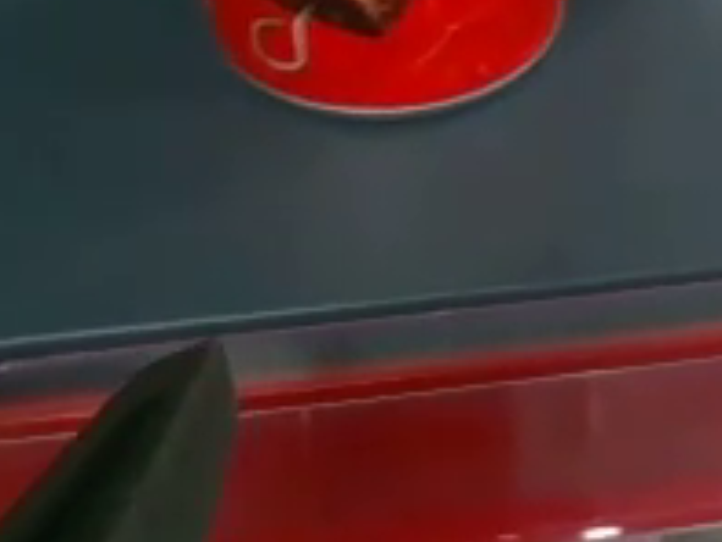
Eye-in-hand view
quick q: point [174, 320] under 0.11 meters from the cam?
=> Nope.
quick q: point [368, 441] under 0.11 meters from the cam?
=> Nope.
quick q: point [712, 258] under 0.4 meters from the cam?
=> Yep.
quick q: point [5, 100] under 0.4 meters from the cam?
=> Yep.
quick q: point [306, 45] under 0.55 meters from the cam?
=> Yep.
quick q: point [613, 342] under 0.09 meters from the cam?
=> Nope.
